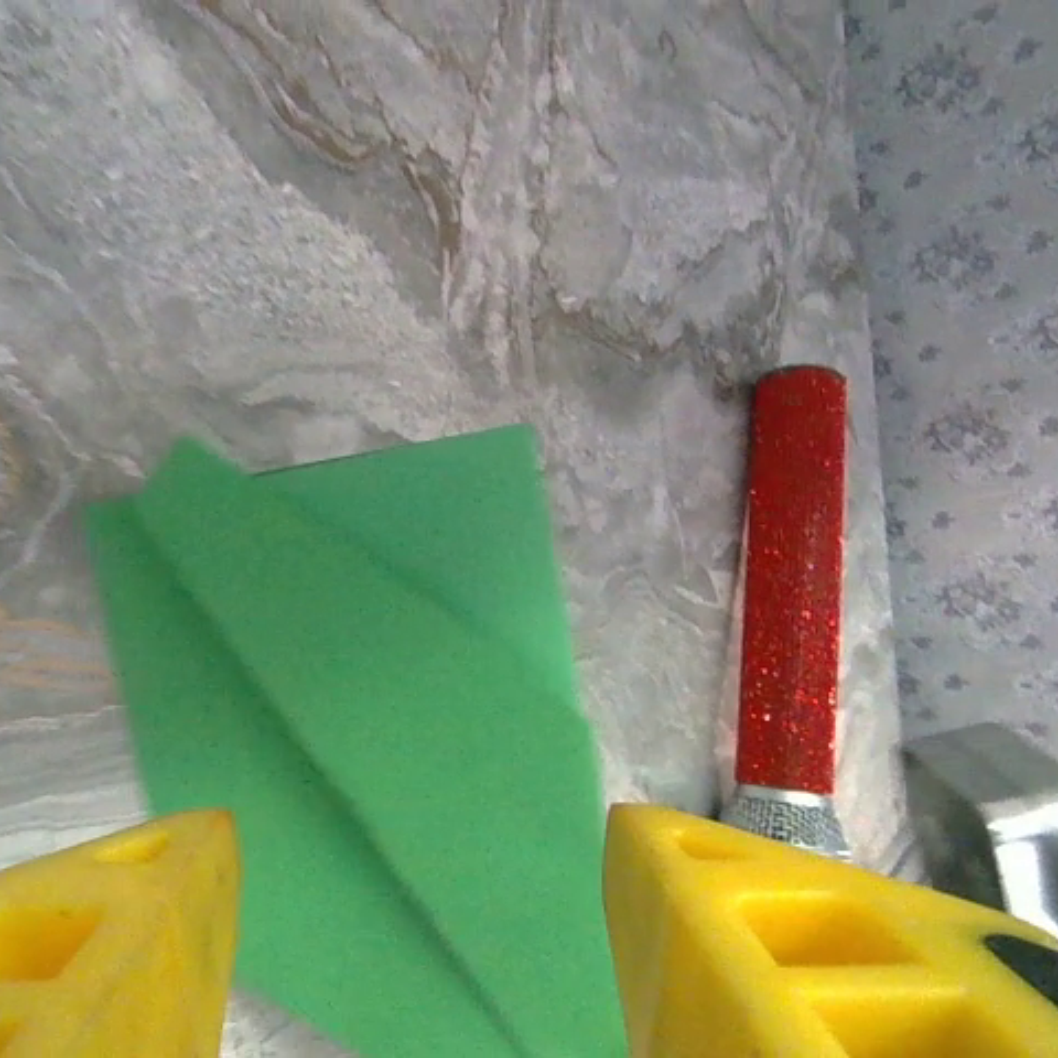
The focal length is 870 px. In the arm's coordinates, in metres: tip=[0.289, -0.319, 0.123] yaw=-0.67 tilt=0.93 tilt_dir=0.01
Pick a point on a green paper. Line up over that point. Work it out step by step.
Green paper: at (382, 942)
Where the gripper would land: (20, 744)
Gap right in the image ≈ 0.075 m
Gap up in the image ≈ -0.051 m
Image right, in the arm's axes = (cos(yaw), sin(yaw)) = (cos(-0.67), sin(-0.67)) = (0.784, -0.621)
Image up, in the arm's axes = (-sin(yaw), cos(yaw)) = (0.621, 0.784)
Move = gap right × image right + gap up × image up = 0.075 × (0.784, -0.621) + (-0.051) × (0.621, 0.784) = (0.027, -0.087) m
Target = tip + move = (0.289, -0.319) + (0.027, -0.087) = (0.316, -0.406) m
Distance to move = √(0.027² + (-0.087)²) = 0.091 m
Lined up before the move (within 0.02 m)? 0.091 ≥ 0.02, so no
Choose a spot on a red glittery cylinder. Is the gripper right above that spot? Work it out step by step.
Red glittery cylinder: at (799, 402)
Where the gripper would land: (20, 744)
Gap right in the image ≈ 0.319 m
Gap up in the image ≈ 0.115 m
Image right, in the arm's axes = (cos(yaw), sin(yaw)) = (cos(-0.67), sin(-0.67)) = (0.784, -0.621)
Image up, in the arm's axes = (-sin(yaw), cos(yaw)) = (0.621, 0.784)
Move = gap right × image right + gap up × image up = 0.319 × (0.784, -0.621) + 0.115 × (0.621, 0.784) = (0.322, -0.108) m
Target = tip + move = (0.289, -0.319) + (0.322, -0.108) = (0.611, -0.427) m
Distance to move = √(0.322² + (-0.108)²) = 0.340 m
Lined up (within 0.02 m)? 0.340 ≥ 0.02, so no
